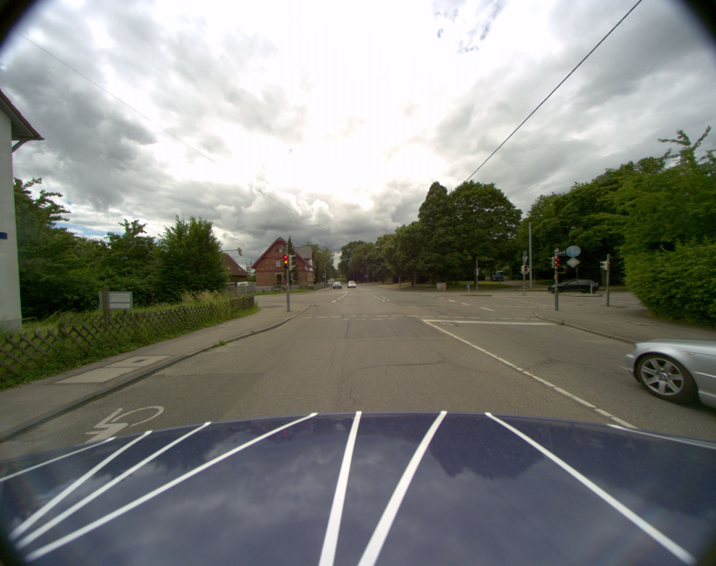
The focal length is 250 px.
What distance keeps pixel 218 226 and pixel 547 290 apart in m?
34.2

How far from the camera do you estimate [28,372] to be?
173 inches

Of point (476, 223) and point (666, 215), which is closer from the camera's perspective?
point (666, 215)

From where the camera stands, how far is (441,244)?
1508 inches

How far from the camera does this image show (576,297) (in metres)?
20.9

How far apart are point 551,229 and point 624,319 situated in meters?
29.0

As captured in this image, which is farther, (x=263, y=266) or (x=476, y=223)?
(x=263, y=266)

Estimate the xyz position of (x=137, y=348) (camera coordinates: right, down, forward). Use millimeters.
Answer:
(-5692, 1609, 6463)

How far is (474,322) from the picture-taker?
381 inches

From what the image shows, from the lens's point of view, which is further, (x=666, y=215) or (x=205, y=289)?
(x=205, y=289)

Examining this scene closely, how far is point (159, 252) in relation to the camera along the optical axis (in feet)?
57.9

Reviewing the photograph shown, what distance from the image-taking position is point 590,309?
1365 cm

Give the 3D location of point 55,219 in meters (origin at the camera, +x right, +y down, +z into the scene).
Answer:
(-19.19, -4.15, 15.87)

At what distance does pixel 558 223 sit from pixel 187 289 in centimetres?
4203

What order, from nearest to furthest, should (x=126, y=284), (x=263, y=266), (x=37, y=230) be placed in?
(x=37, y=230) → (x=126, y=284) → (x=263, y=266)

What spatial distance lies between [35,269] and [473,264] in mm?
44963

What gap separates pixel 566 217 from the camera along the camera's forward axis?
32318 mm

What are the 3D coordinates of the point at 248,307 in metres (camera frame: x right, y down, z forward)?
(-6.02, 1.19, 13.66)

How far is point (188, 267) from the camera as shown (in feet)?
59.7

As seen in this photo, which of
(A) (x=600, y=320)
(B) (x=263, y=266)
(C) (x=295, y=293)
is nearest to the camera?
(A) (x=600, y=320)

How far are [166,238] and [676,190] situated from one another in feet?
95.4

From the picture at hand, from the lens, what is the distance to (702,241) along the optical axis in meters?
10.1

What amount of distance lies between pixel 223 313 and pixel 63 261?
1367 centimetres
